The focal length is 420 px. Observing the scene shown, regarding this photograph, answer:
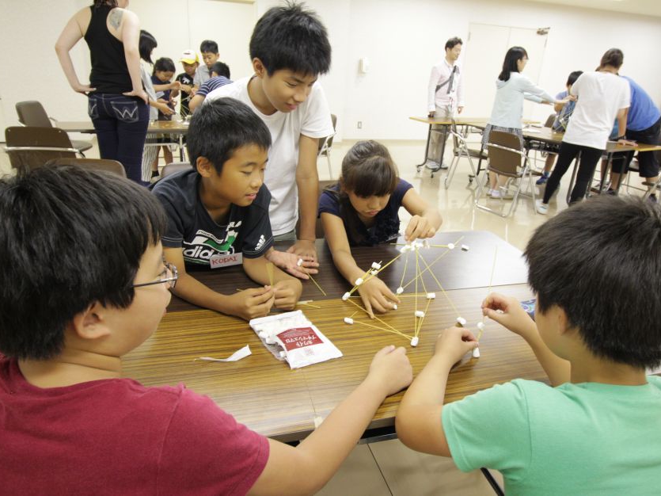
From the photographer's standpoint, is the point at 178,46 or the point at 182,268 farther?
the point at 178,46

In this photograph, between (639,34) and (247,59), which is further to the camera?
(639,34)

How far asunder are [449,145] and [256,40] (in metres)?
8.18

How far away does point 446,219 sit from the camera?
4840 millimetres

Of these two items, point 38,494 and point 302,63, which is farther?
point 302,63

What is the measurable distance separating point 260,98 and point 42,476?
151 cm

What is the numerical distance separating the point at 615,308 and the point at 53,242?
0.93 meters

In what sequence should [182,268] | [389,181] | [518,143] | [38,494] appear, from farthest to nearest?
[518,143] → [389,181] → [182,268] → [38,494]

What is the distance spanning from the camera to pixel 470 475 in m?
1.70

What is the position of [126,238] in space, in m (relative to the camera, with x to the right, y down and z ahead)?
(-0.32, -0.02, 0.66)

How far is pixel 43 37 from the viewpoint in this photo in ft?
22.4

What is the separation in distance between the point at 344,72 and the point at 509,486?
8.34 meters

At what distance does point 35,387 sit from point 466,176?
722 centimetres

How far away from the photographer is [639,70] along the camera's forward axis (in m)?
11.0

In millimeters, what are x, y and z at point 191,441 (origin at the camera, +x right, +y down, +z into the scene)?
(-202, 284, 614)

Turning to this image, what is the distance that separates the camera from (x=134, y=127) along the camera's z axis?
126 inches

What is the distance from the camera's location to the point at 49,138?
10.6 ft

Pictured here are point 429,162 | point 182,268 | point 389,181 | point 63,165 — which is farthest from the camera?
point 429,162

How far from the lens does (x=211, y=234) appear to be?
1.52m

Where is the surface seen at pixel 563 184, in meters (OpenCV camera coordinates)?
(4.02, -1.10, 7.09)

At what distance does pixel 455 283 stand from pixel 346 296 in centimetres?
47

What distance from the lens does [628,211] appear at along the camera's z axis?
80 centimetres

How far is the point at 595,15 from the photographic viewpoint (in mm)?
9893
